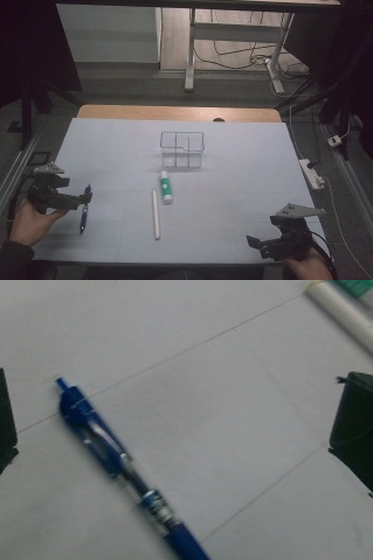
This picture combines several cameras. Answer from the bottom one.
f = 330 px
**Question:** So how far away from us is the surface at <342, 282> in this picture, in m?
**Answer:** 0.256 meters.

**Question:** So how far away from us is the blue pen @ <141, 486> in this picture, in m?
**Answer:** 0.155 meters.

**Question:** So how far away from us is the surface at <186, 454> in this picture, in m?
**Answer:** 0.176 meters.

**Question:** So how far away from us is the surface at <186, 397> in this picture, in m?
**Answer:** 0.189 meters.

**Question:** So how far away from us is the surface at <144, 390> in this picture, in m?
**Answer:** 0.182 meters.

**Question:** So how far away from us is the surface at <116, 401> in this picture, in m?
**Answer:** 0.175 meters.

